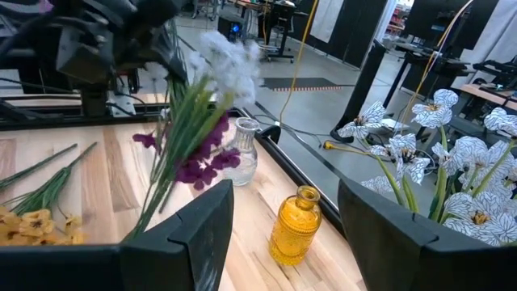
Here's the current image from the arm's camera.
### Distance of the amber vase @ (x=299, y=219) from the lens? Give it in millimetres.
381 millimetres

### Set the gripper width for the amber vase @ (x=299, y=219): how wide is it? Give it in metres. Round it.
0.06 metres

